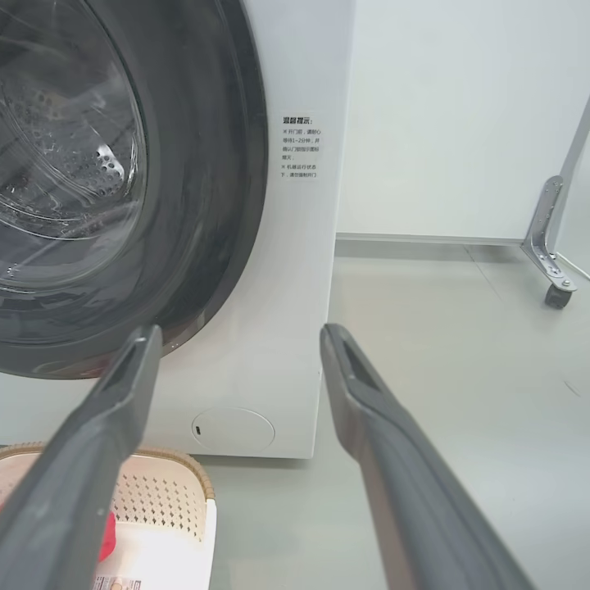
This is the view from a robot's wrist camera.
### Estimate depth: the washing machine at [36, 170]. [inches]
Around 15.5 in.

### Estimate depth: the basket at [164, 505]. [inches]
Around 19.7 in.

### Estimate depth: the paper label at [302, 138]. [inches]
Around 12.7 in.

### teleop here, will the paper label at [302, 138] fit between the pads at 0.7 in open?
No.

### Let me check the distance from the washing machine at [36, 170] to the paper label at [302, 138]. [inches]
Around 10.3 in.

